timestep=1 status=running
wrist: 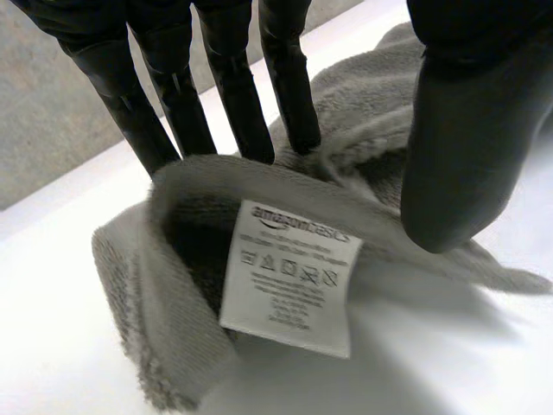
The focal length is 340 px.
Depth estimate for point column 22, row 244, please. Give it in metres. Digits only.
0.405
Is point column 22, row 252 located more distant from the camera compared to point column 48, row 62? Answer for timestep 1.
No.
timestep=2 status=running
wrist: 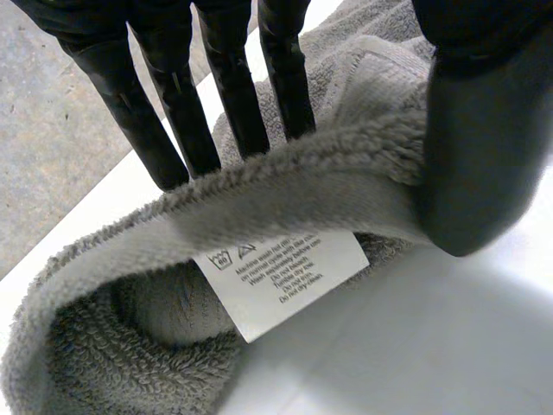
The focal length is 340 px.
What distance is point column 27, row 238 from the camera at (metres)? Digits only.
0.525
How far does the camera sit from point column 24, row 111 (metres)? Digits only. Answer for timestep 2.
0.483
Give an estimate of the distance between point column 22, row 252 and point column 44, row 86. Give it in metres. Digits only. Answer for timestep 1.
0.273
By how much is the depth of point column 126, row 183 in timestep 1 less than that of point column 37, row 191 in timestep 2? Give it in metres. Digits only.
0.087
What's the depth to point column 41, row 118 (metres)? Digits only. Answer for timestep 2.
0.495
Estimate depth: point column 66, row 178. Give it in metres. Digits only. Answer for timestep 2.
0.531
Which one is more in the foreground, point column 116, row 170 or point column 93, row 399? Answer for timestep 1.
point column 93, row 399
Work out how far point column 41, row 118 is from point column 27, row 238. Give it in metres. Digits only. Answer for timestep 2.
0.187
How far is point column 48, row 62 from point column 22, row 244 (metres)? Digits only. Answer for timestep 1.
0.281
